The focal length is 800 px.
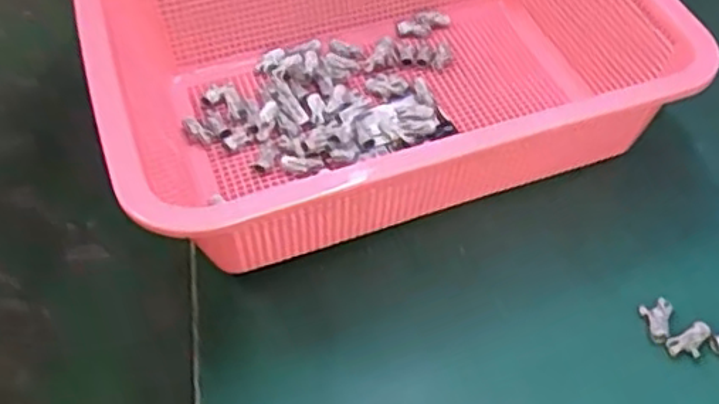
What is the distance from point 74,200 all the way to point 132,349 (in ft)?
1.120

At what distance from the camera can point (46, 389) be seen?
115.2 centimetres

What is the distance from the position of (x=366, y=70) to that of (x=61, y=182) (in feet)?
3.406

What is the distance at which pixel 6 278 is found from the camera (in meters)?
1.277

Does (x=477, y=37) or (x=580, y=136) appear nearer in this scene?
(x=580, y=136)

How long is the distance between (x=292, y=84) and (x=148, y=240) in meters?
0.848

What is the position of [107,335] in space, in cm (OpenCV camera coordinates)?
(-35.6, 18.8, 119.6)

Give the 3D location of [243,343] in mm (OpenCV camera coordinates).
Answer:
(-54, 67, 391)

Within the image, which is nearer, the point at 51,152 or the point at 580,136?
the point at 580,136

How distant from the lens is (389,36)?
0.512 meters

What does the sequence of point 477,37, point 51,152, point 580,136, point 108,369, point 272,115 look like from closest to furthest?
1. point 580,136
2. point 272,115
3. point 477,37
4. point 108,369
5. point 51,152

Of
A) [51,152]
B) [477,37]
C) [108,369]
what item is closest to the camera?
[477,37]

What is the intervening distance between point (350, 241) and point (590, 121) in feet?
0.440

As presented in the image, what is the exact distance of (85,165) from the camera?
4.607 feet

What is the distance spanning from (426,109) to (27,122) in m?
1.144

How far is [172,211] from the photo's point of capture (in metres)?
0.330

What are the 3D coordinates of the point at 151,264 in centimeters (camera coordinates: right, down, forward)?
(-31.3, 9.3, 126.2)

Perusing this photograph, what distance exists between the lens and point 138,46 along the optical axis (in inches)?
17.93

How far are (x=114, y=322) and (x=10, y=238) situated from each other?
0.827 ft

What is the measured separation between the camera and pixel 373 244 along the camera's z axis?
415 mm

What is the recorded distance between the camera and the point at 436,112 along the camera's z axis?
0.469 meters

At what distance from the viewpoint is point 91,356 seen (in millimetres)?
1176
